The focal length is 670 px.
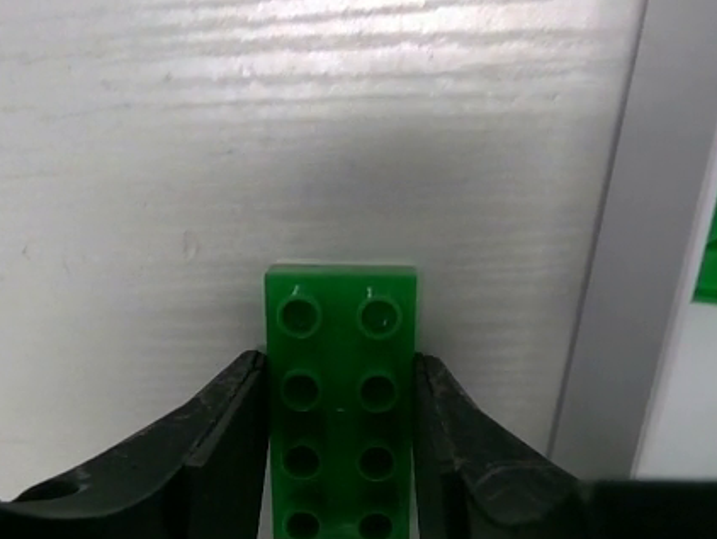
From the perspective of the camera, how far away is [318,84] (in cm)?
13.7

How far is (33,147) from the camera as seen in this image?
14.2 centimetres

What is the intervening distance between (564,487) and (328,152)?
3.41 inches

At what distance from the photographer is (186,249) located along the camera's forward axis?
14.6 cm

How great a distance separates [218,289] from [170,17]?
0.06 meters

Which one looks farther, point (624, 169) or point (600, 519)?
point (624, 169)

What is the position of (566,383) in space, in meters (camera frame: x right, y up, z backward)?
(0.047, -0.026, -0.149)

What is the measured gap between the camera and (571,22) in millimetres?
133

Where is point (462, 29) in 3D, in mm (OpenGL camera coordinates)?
(21, 48, -134)

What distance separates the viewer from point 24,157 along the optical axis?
142 mm

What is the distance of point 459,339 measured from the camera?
14.8 centimetres

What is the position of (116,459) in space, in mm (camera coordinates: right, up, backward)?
(-31, -25, -86)

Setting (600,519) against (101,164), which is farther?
(101,164)

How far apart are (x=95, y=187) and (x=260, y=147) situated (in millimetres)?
37

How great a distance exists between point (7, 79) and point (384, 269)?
87mm

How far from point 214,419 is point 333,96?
70 mm

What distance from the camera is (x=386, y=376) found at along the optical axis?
0.13 m

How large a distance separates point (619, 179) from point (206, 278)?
0.09 meters

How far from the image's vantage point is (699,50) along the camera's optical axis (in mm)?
105

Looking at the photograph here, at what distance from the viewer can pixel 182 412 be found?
105 mm

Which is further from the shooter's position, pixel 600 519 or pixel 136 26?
pixel 136 26
